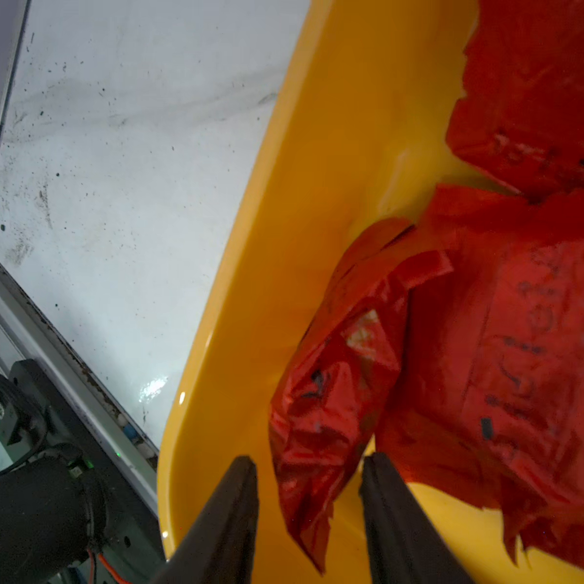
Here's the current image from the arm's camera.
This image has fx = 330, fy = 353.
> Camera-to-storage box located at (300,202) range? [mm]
93 millimetres.
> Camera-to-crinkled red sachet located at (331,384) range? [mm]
87 millimetres.
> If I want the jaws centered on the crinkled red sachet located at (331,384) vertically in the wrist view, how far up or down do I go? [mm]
Up: 27 millimetres.
